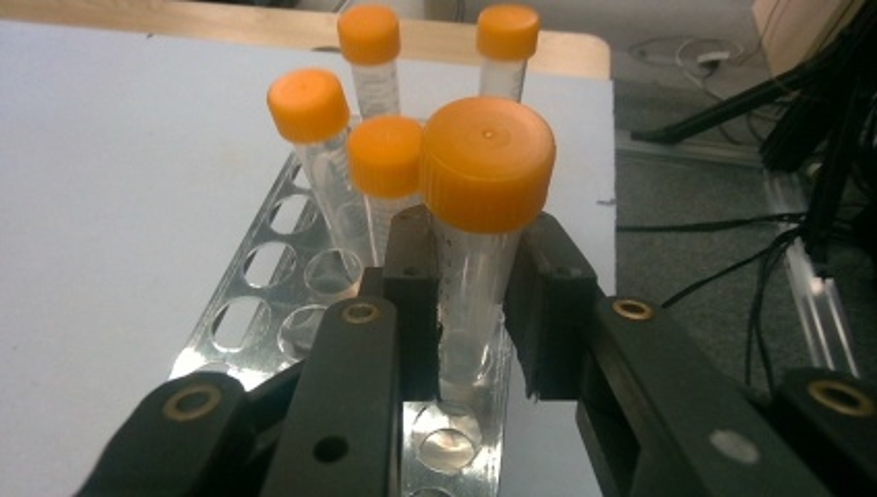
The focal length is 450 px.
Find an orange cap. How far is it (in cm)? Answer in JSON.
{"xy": [367, 23], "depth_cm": 15.0}
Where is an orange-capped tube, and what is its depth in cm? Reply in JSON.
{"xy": [507, 40], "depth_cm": 14.9}
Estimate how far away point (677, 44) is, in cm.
165.5
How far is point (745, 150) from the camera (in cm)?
128.6
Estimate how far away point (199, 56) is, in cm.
37.8
